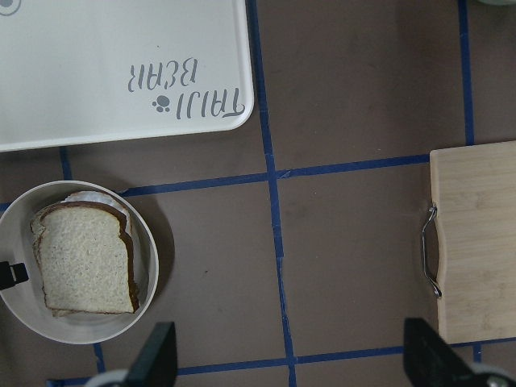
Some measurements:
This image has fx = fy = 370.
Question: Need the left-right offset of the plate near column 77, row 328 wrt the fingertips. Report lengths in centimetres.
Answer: Estimate: 23.8 centimetres to the left.

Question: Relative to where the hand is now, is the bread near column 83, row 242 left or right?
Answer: It's left for the bread near column 83, row 242.

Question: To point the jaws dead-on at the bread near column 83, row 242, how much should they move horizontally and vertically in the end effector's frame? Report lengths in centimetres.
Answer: Move 20.8 centimetres to the left and 2.5 centimetres down.

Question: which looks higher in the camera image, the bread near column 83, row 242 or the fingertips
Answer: The bread near column 83, row 242 is higher in the camera image.

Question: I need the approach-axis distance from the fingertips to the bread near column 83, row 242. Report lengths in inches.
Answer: Close to 10.0 inches.

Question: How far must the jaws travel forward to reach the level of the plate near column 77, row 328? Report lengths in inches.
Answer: Estimated 11.3 inches.

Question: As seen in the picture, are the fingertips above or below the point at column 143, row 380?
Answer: The fingertips appear above the point at column 143, row 380 in the picture.

